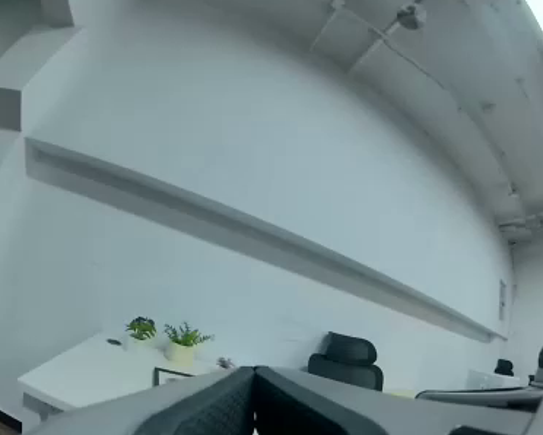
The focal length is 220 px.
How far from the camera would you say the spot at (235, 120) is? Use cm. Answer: 115.2
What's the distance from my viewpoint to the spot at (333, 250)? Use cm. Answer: 115.5
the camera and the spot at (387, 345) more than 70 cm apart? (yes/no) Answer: yes
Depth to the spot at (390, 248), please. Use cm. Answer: 135.3
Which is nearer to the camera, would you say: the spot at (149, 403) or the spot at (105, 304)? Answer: spot at (149, 403)
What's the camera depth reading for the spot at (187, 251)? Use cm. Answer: 101.0
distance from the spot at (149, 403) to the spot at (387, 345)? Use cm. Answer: 178.4
